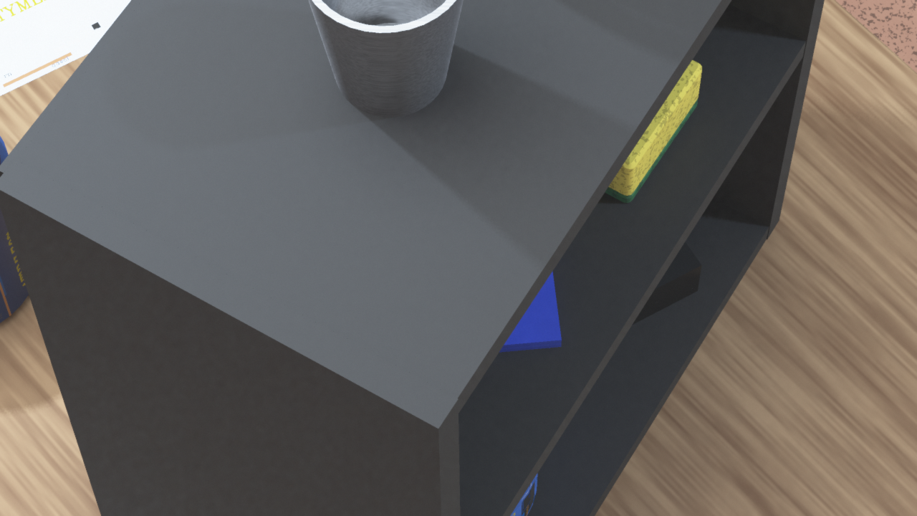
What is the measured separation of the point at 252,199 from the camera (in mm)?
1030

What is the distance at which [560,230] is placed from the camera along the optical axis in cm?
102.3

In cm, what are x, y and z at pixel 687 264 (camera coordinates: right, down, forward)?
(12.4, 0.4, 140.8)

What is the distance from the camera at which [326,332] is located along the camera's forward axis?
3.285ft

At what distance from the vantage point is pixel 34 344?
1438 millimetres

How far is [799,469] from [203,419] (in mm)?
406

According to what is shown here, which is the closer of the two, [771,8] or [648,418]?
[771,8]

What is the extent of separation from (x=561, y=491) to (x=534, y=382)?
0.626 ft

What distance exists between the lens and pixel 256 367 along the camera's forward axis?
3.396 feet

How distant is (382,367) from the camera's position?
0.99 meters

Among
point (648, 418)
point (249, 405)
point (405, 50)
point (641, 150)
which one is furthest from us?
point (648, 418)

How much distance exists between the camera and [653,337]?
142.1cm

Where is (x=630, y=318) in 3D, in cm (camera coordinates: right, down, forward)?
(8.0, 2.8, 121.8)

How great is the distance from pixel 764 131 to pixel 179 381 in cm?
41.2

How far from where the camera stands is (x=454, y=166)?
1037 millimetres

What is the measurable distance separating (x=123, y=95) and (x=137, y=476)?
25.2cm

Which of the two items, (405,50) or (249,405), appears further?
(249,405)

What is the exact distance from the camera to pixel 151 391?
1129 mm

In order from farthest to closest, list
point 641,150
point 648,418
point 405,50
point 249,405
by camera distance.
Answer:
point 648,418
point 641,150
point 249,405
point 405,50

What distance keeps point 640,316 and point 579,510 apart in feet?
0.39

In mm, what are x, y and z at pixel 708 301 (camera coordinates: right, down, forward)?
(138, 24, 1431)

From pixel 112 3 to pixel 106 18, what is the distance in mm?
11

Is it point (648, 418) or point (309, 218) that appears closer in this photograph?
point (309, 218)
